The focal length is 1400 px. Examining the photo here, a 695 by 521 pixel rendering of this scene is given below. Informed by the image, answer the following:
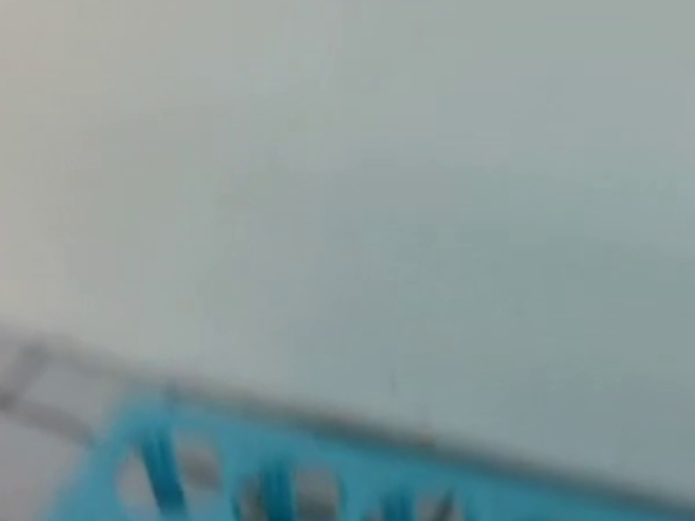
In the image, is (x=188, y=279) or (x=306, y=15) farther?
(x=188, y=279)

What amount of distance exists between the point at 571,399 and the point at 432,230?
6.5 centimetres

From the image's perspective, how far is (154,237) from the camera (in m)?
0.43

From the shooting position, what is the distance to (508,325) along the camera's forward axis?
385mm

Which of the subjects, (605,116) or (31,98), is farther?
(31,98)

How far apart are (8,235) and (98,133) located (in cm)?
6.9

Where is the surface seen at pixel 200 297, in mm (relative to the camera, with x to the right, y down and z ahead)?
(-45, 12, 438)

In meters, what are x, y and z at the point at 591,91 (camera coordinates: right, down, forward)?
(0.057, -0.040, 0.323)

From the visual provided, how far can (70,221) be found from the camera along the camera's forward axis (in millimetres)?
444

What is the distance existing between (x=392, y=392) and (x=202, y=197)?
82mm

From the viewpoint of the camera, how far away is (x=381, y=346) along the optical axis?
0.41 metres

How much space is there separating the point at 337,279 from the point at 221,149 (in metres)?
0.05

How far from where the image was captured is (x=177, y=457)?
0.39m

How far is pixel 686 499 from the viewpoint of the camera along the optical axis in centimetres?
39.7

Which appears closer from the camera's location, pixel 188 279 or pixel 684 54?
pixel 684 54

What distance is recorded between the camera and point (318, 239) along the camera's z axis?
0.40 m

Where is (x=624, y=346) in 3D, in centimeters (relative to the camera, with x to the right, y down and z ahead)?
(7.4, 2.3, 36.9)

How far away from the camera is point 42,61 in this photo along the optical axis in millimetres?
403

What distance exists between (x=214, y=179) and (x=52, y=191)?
6.4 cm

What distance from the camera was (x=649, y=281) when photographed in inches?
13.85

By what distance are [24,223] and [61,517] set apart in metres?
0.12
